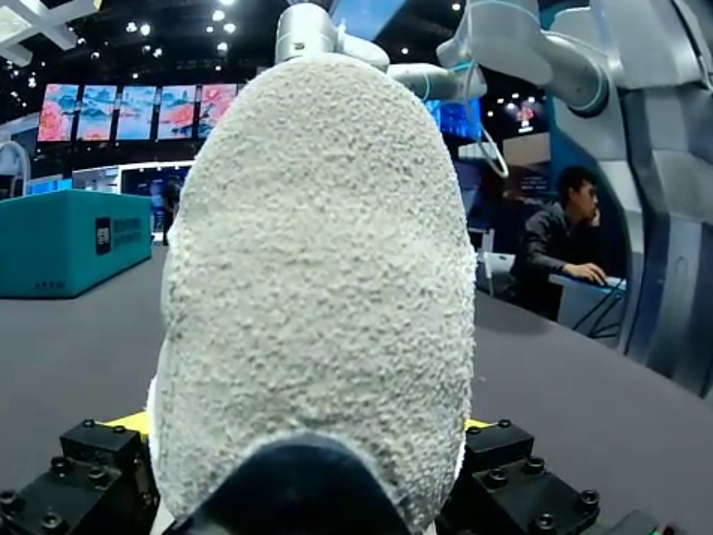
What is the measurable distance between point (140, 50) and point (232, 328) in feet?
20.158

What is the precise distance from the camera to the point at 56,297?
26.3 centimetres

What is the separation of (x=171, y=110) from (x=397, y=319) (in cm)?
586.4

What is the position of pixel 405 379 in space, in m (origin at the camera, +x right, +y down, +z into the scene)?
(0.008, 0.017, 0.046)

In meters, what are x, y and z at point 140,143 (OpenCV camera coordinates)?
(-3.505, -2.212, 4.123)

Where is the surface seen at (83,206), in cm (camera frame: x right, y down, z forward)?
(-34.9, -9.2, 29.4)

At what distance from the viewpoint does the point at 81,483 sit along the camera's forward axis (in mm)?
35

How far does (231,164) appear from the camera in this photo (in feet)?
0.150

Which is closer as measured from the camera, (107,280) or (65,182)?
(107,280)

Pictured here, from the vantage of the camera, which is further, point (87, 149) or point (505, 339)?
point (87, 149)

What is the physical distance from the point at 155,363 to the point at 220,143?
19.3cm

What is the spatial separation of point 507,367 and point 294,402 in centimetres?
23.0

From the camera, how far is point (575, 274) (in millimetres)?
1002

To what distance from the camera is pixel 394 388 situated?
46 mm

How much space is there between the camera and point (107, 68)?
331.8cm

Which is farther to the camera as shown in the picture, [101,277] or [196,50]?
[196,50]

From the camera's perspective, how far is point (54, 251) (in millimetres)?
256

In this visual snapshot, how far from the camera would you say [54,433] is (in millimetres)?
82

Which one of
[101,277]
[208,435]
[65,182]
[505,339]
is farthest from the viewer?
[65,182]

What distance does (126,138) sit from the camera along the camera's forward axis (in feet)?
13.067

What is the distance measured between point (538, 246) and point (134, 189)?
5457 mm

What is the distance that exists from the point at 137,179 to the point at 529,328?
5.651 meters

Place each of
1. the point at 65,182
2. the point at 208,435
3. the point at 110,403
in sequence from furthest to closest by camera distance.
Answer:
the point at 65,182 → the point at 110,403 → the point at 208,435
